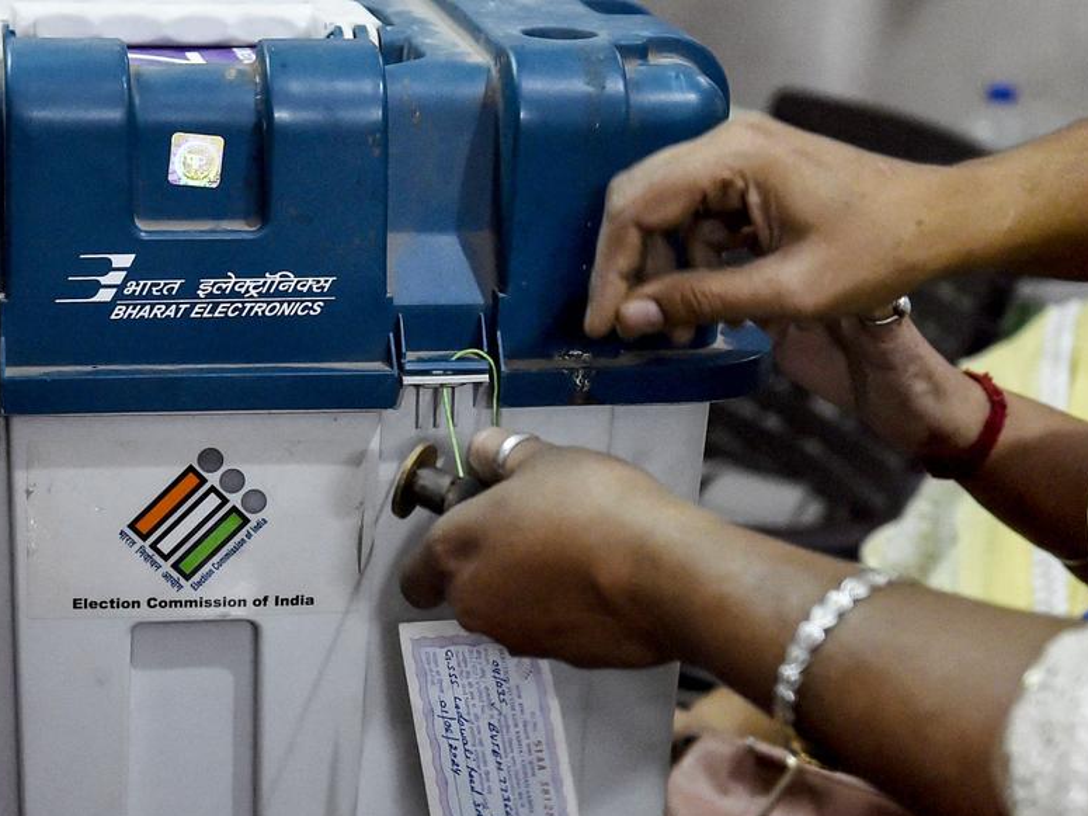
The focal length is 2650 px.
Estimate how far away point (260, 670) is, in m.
0.990
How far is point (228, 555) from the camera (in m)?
0.973
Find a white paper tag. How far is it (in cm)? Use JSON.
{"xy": [490, 750], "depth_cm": 99.5}
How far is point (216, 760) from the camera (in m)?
1.005
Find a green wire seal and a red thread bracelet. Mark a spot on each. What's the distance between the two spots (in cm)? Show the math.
Green wire seal: at (451, 405), depth ≈ 96.8 cm
Red thread bracelet: at (979, 445), depth ≈ 113.0 cm
Gap across the image ≈ 23.5 cm
Depth gap = 113.0 - 96.8 = 16.2 cm
Straight-line distance = √(gap across the image² + depth gap²) = √(23.5² + 16.2²) = 28.5 cm
